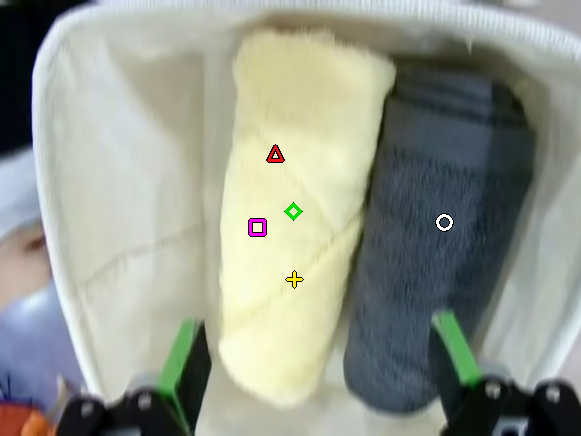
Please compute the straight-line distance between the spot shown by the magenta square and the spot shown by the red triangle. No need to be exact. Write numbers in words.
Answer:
four centimetres
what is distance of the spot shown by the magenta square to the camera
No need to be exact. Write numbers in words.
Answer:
twenty-one centimetres
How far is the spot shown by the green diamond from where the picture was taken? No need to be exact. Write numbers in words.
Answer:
twenty centimetres
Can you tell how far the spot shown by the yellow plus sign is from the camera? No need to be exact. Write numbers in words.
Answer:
twenty-two centimetres
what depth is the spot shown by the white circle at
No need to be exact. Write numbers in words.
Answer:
seventeen centimetres
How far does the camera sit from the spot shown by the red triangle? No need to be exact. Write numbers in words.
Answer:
nineteen centimetres
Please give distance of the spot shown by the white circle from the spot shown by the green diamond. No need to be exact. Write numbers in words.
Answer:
seven centimetres
